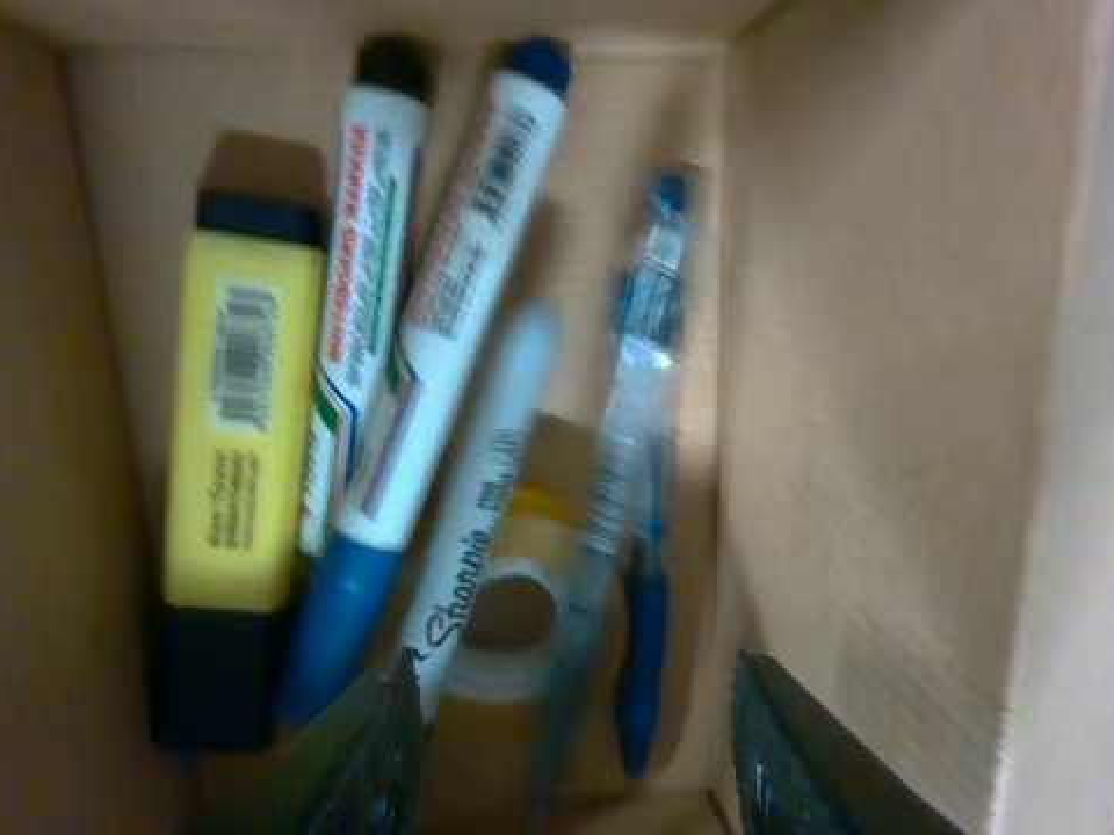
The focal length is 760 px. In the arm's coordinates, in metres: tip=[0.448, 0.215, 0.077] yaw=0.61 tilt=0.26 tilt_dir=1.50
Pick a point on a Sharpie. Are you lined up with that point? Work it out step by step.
Sharpie: at (472, 557)
Going straight down, the gripper lands at: (526, 501)
Offset right in the picture ≈ -0.012 m
Offset up in the picture ≈ -0.007 m
Picture right, in the arm's axes = (cos(yaw), sin(yaw)) = (cos(0.61), sin(0.61)) = (0.820, 0.573)
Picture up, in the arm's axes = (-sin(yaw), cos(yaw)) = (-0.573, 0.820)
Move = offset right × picture right + offset up × picture up = -0.012 × (0.820, 0.573) + (-0.007) × (-0.573, 0.820) = (-0.006, -0.013) m
Goal = tip + move = (0.448, 0.215) + (-0.006, -0.013) = (0.442, 0.202) m
Distance to move = √((-0.006)² + (-0.013)²) = 0.014 m
Lined up (within 0.02 m)? 0.014 < 0.02, so yes
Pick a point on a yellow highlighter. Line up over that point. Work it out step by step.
Yellow highlighter: at (242, 441)
Going straight down, the gripper lands at: (526, 501)
Offset right in the picture ≈ -0.055 m
Offset up in the picture ≈ 0.017 m
Picture right, in the arm's axes = (cos(yaw), sin(yaw)) = (cos(0.61), sin(0.61)) = (0.820, 0.573)
Picture up, in the arm's axes = (-sin(yaw), cos(yaw)) = (-0.573, 0.820)
Move = offset right × picture right + offset up × picture up = -0.055 × (0.820, 0.573) + 0.017 × (-0.573, 0.820) = (-0.055, -0.018) m
Goal = tip + move = (0.448, 0.215) + (-0.055, -0.018) = (0.393, 0.197) m
Distance to move = √((-0.055)² + (-0.018)²) = 0.058 m
Lined up before moving (within 0.02 m)? 0.058 ≥ 0.02, so no
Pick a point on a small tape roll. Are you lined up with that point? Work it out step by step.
Small tape roll: at (507, 615)
Going straight down, the gripper lands at: (526, 501)
Offset right in the picture ≈ -0.004 m
Offset up in the picture ≈ -0.029 m
Picture right, in the arm's axes = (cos(yaw), sin(yaw)) = (cos(0.61), sin(0.61)) = (0.820, 0.573)
Picture up, in the arm's axes = (-sin(yaw), cos(yaw)) = (-0.573, 0.820)
Move = offset right × picture right + offset up × picture up = -0.004 × (0.820, 0.573) + (-0.029) × (-0.573, 0.820) = (0.013, -0.026) m
Goal = tip + move = (0.448, 0.215) + (0.013, -0.026) = (0.461, 0.189) m
Distance to move = √(0.013² + (-0.026)²) = 0.029 m
Lined up (within 0.02 m)? 0.029 ≥ 0.02, so no
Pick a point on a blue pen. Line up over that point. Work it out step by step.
Blue pen: at (637, 462)
Going straight down, the gripper lands at: (526, 501)
Offset right in the picture ≈ 0.027 m
Offset up in the picture ≈ 0.006 m
Picture right, in the arm's axes = (cos(yaw), sin(yaw)) = (cos(0.61), sin(0.61)) = (0.820, 0.573)
Picture up, in the arm's axes = (-sin(yaw), cos(yaw)) = (-0.573, 0.820)
Move = offset right × picture right + offset up × picture up = 0.027 × (0.820, 0.573) + 0.006 × (-0.573, 0.820) = (0.019, 0.020) m
Goal = tip + move = (0.448, 0.215) + (0.019, 0.020) = (0.467, 0.235) m
Distance to move = √(0.019² + 0.020²) = 0.028 m
Lined up before moving (within 0.02 m)? 0.028 ≥ 0.02, so no
